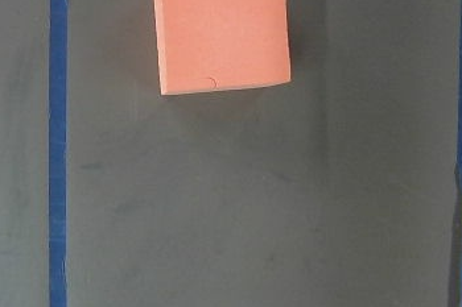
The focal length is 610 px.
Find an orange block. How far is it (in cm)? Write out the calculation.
Location: (219, 8)
Endpoints: (157, 29), (285, 20)
Apparent span = √((285 - 157)² + (29 - 20)²) = 128 px
Actual span ≈ 6.0 cm
Distance from the camera = focal length · actual span / apparent span = 610 · 6.0 / 128 = 28.6 cm
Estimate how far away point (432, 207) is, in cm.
36.0
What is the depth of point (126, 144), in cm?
35.4
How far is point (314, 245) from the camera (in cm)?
36.0
